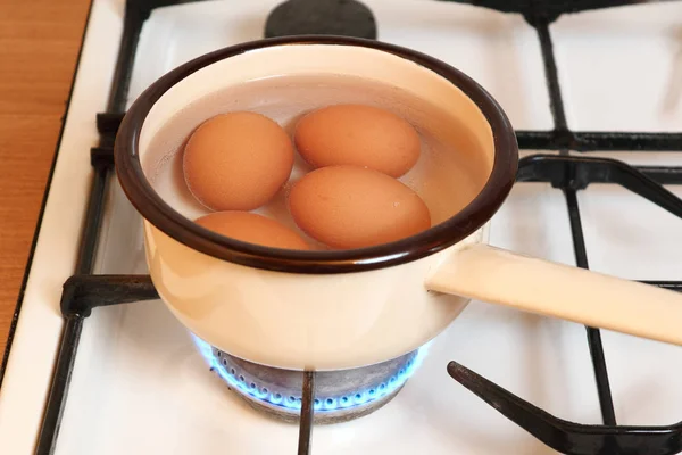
How long is it, the brown egg at pixel [356, 207]? Round it. Say it as you would aloud.
=> six centimetres
If you measured the pot rim at pixel [298, 257] with a tape, what would you get along its longest side? Round it. Say it as you would aloud.
=> fifteen centimetres
The gas burner at pixel [327, 385] or the pot rim at pixel [298, 257], farther from camera?
=> the gas burner
What's the 3D distance the pot rim at pixel [298, 257] to the brown egg at pixel [356, 207]? Round it. Say it as you would aloud.
=> seven centimetres
